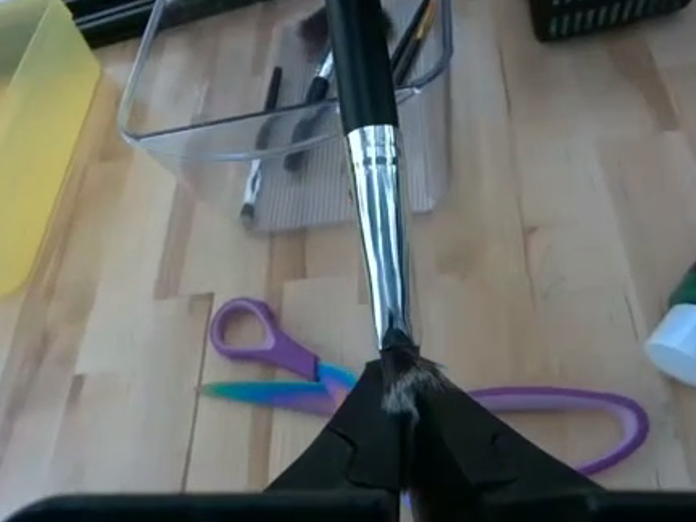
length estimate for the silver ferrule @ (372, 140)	4 cm
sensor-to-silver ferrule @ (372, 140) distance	11 cm
